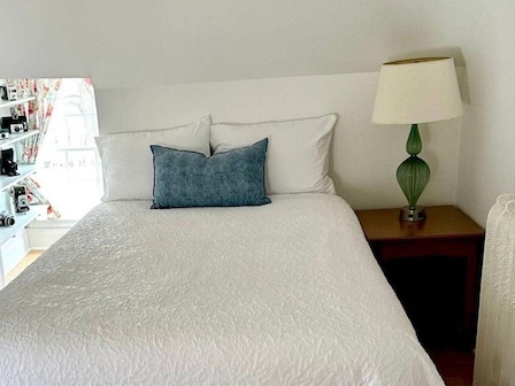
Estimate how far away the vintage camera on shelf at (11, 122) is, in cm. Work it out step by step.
Edge pixels: (0, 125), (27, 122)
Real size ≈ 18.3 cm
Size in pixels = √((27 − 0)² + (125 − 122)²) = 27 px
Focal length ≈ 670 px
Distance = focal length × real size / size in pixels = 670 × 18.3 / 27 = 454.1 cm
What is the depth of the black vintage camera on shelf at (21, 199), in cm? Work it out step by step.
Edge pixels: (18, 185), (22, 212)
Real size ≈ 19.1 cm
Size in pixels = √((22 − 18)² + (212 − 185)²) = 27 px
Distance = focal length × real size / size in pixels = 670 × 19.1 / 27 = 474.0 cm
